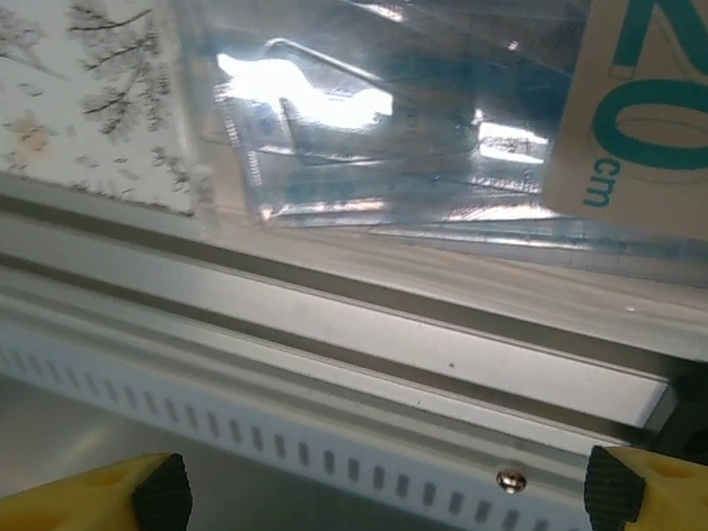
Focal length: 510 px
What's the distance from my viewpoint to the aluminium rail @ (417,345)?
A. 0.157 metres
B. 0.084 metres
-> A
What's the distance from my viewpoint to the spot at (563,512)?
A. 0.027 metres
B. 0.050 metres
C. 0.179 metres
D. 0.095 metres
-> C
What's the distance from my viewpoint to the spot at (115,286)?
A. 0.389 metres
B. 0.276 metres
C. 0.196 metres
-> C
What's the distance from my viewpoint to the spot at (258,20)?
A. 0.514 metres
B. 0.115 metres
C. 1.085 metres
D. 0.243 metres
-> B
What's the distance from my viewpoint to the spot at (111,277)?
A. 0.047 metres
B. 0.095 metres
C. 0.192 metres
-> C
